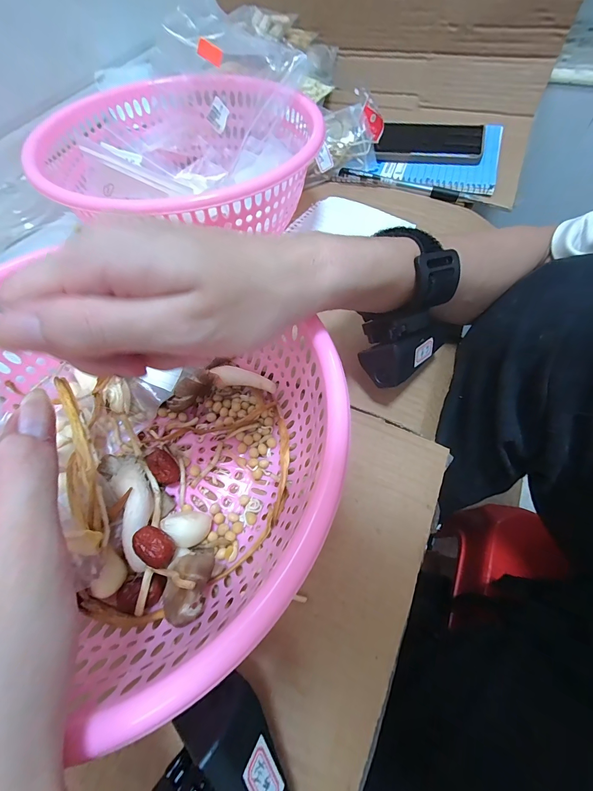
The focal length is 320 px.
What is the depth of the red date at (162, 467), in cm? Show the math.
Opposite edges: (153, 449), (176, 483)
Physical size ≈ 2.8 cm
Size in pixels = sqrt((176 - 153)^2 + (483 - 449)^2) = 41 px
Distance from the camera = focal length * physical size / size in pixels = 320 * 2.8 / 41 = 21.9 cm
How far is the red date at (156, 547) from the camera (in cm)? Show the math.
Opposite edges: (134, 534), (172, 560)
Physical size ≈ 2.7 cm
Size in pixels = sqrt((172 - 134)^2 + (560 - 534)^2) = 46 px
Distance from the camera = focal length * physical size / size in pixels = 320 * 2.7 / 46 = 18.8 cm
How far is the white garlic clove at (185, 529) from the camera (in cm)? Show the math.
Opposite edges: (159, 526), (211, 526)
Physical size ≈ 3.2 cm
Size in pixels = 211 - 159 = 52 px
Distance from the camera = focal length * physical size / size in pixels = 320 * 3.2 / 52 = 19.7 cm
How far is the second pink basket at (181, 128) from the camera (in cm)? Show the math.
Opposite edges: (26, 139), (314, 160)
Physical size ≈ 28.4 cm
Size in pixels = sqrt((314 - 26)^2 + (160 - 139)^2) = 289 px
Distance from the camera = focal length * physical size / size in pixels = 320 * 28.4 / 289 = 31.4 cm
